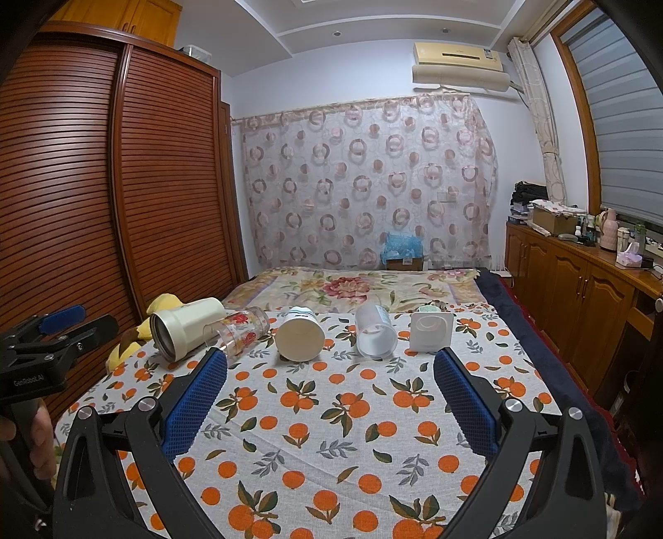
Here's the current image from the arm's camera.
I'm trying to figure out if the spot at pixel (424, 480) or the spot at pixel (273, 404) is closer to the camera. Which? The spot at pixel (424, 480) is in front.
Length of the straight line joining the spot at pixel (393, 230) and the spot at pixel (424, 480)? My estimate is 7.1 feet.
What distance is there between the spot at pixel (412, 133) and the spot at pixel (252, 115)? About 5.1 feet apart.
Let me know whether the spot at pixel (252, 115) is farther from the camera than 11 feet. No.
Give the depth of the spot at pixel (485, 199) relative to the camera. 6.0 feet, roughly.
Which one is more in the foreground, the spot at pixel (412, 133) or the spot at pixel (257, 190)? That's the spot at pixel (412, 133).
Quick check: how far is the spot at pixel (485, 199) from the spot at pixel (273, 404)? They're about 7.4 feet apart.
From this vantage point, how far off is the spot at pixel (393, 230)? I'd estimate 7.1 feet.
